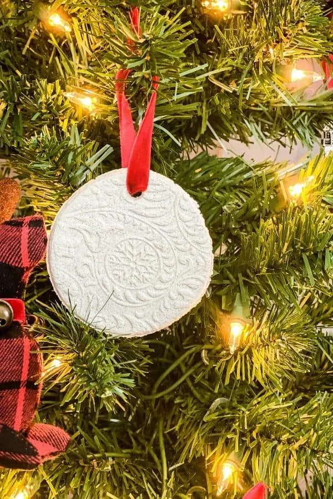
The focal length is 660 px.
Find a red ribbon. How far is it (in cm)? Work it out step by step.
Location: (129, 135)
Edge pixels: (132, 10), (137, 193)
Span in pixels = √((137 − 132)² + (193 − 10)²) = 183 px
Physical span ≈ 8.2 cm
Depth = focal length × physical span ÷ span in pixels = 660 × 8.2 ÷ 183 = 29.6 cm
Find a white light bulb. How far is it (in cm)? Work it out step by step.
Location: (225, 476)
Edge pixels: (218, 495), (231, 462)
Span in pixels = √((231 − 218)² + (495 − 462)²) = 35 px
Physical span ≈ 1.7 cm
Depth = focal length × physical span ÷ span in pixels = 660 × 1.7 ÷ 35 = 32.1 cm
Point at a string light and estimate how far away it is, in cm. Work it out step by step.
Location: (298, 74)
Edge pixels: (276, 70), (322, 79)
Span in pixels = √((322 − 276)² + (79 − 70)²) = 47 px
Physical span ≈ 2.4 cm
Depth = focal length × physical span ÷ span in pixels = 660 × 2.4 ÷ 47 = 33.7 cm
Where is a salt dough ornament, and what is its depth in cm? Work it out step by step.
Location: (130, 254)
Edge pixels: (48, 244), (211, 264)
Span in pixels = √((211 − 48)² + (264 − 244)²) = 164 px
Physical span ≈ 7.5 cm
Depth = focal length × physical span ÷ span in pixels = 660 × 7.5 ÷ 164 = 30.2 cm
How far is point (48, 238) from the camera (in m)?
0.299
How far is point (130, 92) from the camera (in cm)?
29.2
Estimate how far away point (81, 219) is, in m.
0.298
